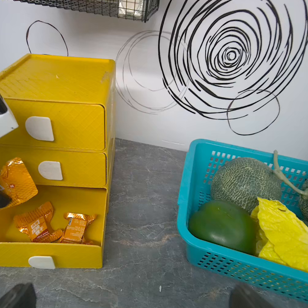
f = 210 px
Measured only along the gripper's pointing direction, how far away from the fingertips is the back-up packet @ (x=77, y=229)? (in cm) 23.0 centimeters or so.
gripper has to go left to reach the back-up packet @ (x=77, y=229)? yes
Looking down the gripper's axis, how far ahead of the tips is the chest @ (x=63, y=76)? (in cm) Around 32.1 centimeters forward.
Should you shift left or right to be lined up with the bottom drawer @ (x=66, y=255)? Left!
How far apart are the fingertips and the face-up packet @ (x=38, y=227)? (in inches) 12.7 inches away.
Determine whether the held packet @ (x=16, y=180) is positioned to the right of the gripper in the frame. no
